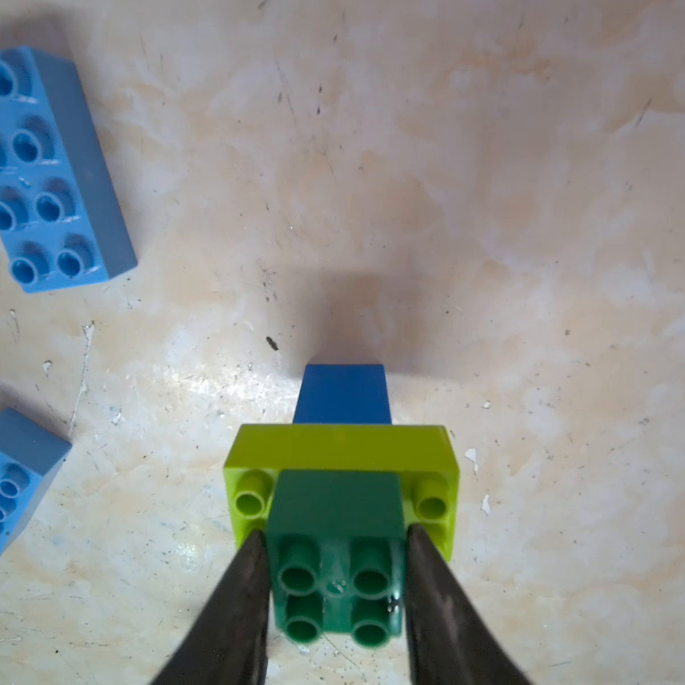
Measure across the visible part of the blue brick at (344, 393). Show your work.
True size ≈ 3.2 cm
Edge pixels: (299, 393), (388, 394)
Size in pixels = √((388 − 299)² + (394 − 393)²) = 89 px
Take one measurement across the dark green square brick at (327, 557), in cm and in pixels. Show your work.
True size ≈ 3.0 cm
Edge pixels: (269, 555), (404, 560)
Size in pixels = √((404 − 269)² + (560 − 555)²) = 135 px
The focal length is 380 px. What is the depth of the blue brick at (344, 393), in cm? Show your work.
Distance = focal length × true size ÷ size in pixels = 380 × 3.2 ÷ 89 = 13.7 cm
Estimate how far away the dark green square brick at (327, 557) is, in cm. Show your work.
Distance = focal length × true size ÷ size in pixels = 380 × 3.0 ÷ 135 = 8.4 cm
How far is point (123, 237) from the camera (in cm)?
13.8
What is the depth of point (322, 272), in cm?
14.4
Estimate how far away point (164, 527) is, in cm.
19.2
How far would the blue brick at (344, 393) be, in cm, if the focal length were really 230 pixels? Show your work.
Distance = focal length × true size ÷ size in pixels = 230 × 3.2 ÷ 89 = 8.3 cm
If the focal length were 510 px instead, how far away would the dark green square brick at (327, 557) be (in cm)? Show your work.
Distance = focal length × true size ÷ size in pixels = 510 × 3.0 ÷ 135 = 11.3 cm
